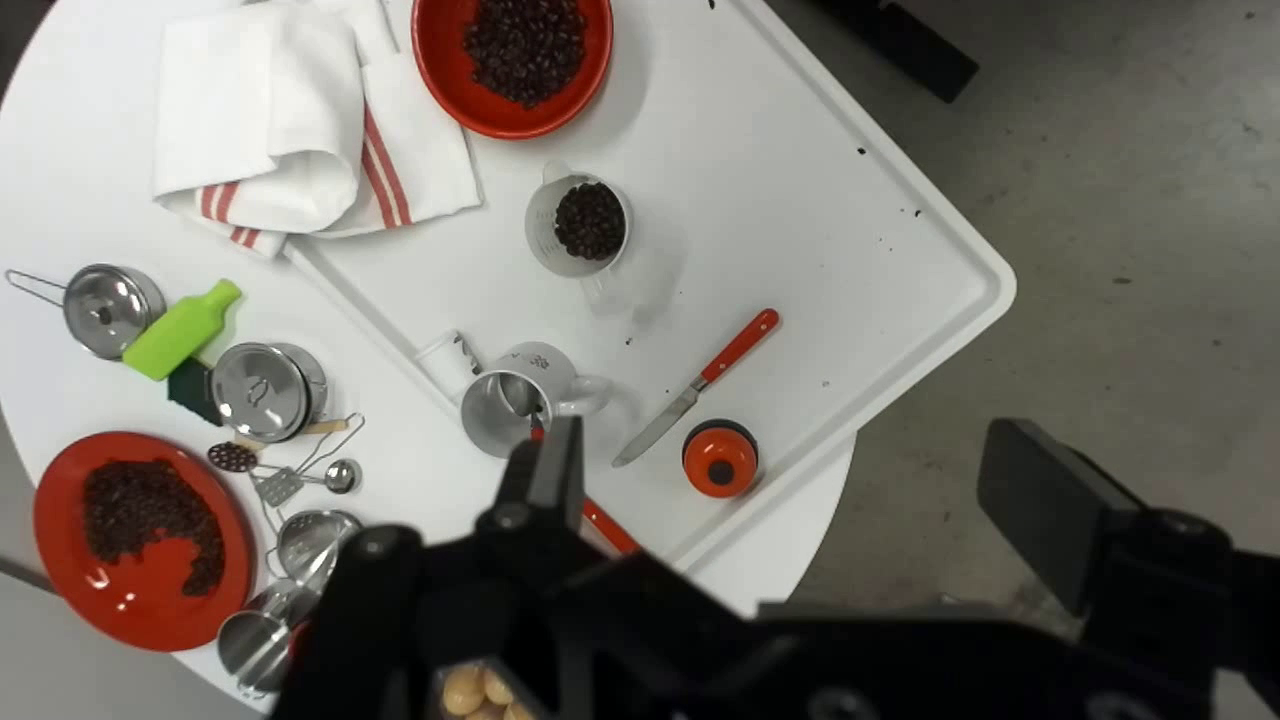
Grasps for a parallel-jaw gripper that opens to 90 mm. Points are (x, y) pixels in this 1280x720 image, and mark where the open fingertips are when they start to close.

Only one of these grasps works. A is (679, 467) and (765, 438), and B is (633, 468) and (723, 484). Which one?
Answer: A

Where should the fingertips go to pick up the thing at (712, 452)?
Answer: [[673, 448], [767, 459]]

